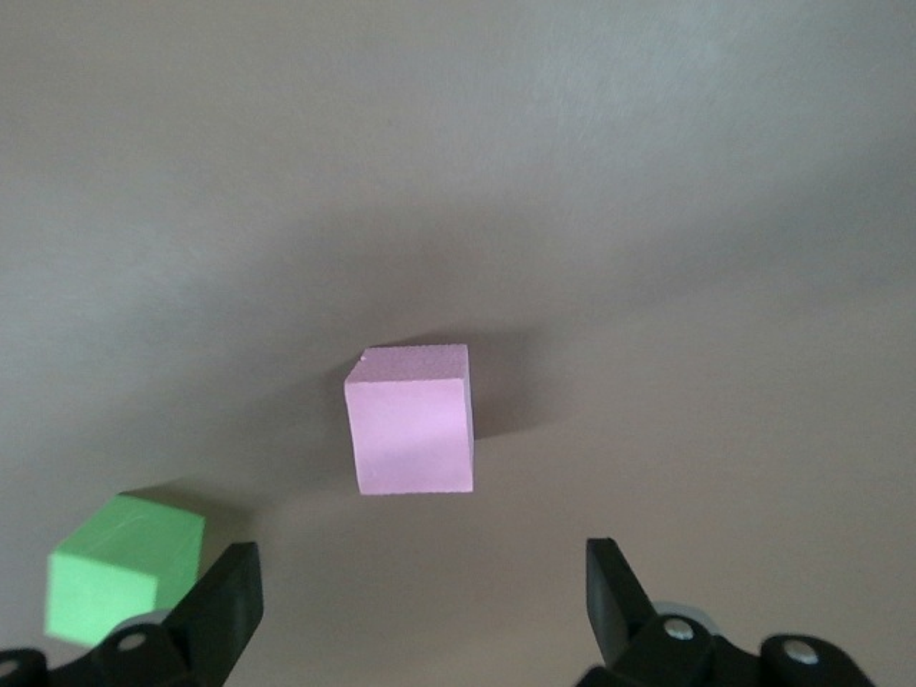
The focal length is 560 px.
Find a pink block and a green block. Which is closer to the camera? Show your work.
Pink block: pixel (408, 392), depth ≈ 27.0 cm
Green block: pixel (129, 564), depth ≈ 31.2 cm
Compare the depths: 27.0 < 31.2
Closer to the camera: pink block
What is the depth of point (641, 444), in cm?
34.0
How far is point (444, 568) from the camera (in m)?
0.372
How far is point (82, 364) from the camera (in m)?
0.337
